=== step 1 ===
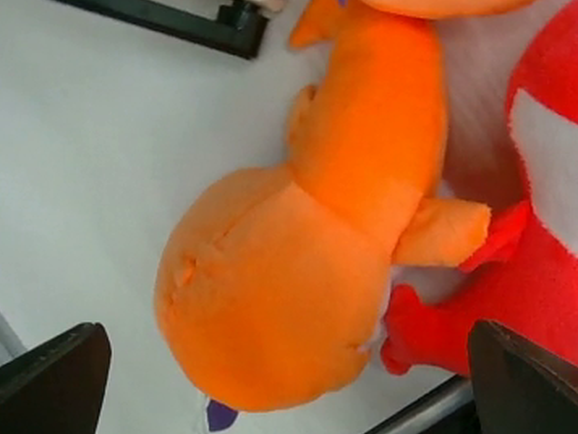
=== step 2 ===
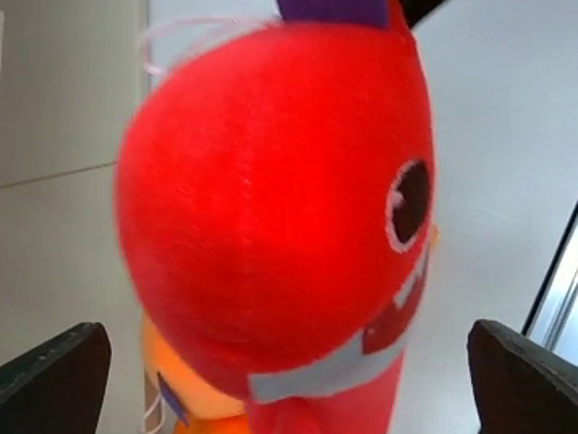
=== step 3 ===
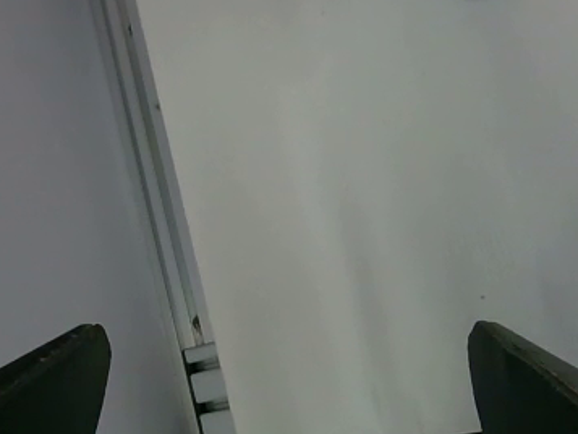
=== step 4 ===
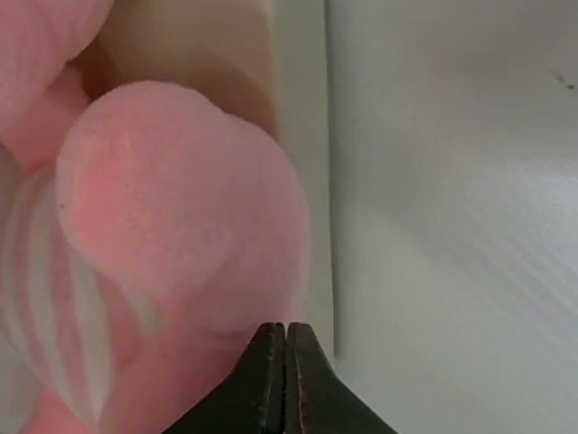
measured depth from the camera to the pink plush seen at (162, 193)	134mm.
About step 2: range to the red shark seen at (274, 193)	143mm.
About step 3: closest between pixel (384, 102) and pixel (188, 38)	Pixel (384, 102).
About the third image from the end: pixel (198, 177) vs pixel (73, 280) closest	Pixel (198, 177).
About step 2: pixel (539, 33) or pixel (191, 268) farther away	Pixel (539, 33).
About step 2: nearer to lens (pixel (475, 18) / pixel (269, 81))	Pixel (269, 81).
